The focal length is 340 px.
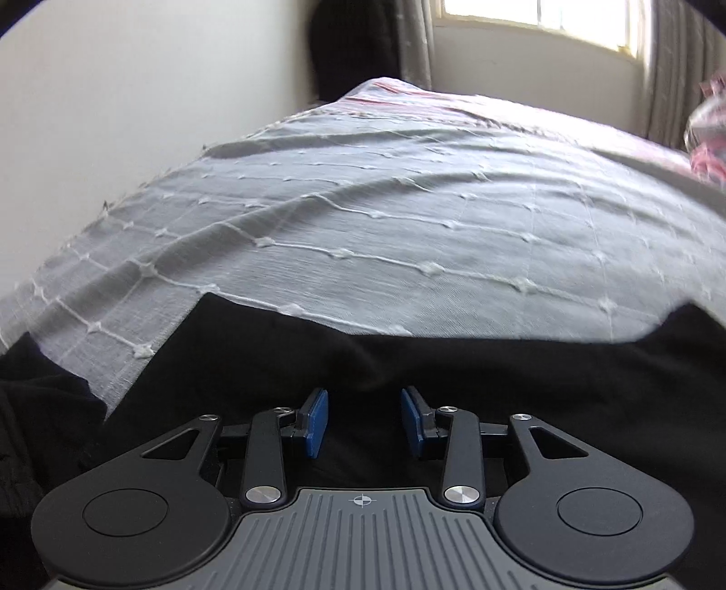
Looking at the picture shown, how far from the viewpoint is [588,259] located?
246 mm

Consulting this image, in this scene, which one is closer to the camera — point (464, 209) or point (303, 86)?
point (464, 209)

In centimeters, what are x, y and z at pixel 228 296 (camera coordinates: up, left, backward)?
(1.2, 9.7, -22.7)

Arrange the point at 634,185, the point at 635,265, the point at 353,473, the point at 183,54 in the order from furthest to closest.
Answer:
1. the point at 183,54
2. the point at 634,185
3. the point at 635,265
4. the point at 353,473

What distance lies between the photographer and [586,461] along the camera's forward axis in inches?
2.43

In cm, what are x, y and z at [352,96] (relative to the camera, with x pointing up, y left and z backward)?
(68.5, 4.0, -91.8)

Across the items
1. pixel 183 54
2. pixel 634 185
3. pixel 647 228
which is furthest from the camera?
pixel 183 54

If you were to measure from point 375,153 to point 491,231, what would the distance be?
262 millimetres

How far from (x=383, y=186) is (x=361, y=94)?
2.808 ft

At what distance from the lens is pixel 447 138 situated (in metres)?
0.52

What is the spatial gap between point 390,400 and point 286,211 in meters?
0.22

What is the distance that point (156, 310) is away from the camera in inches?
8.57

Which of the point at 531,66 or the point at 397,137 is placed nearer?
the point at 397,137

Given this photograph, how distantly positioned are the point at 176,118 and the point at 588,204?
1.29 metres

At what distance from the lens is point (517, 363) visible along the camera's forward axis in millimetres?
160

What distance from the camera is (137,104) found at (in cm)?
78.0

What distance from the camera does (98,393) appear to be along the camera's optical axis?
0.529 ft

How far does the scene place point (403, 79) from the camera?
1.63 metres

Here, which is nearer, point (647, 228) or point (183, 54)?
point (647, 228)

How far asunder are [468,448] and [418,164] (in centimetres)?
40.9

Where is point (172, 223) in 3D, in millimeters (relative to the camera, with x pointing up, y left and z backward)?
(95, 205, -310)

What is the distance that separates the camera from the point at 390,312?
21.2cm

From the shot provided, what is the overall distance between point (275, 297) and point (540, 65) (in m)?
2.27
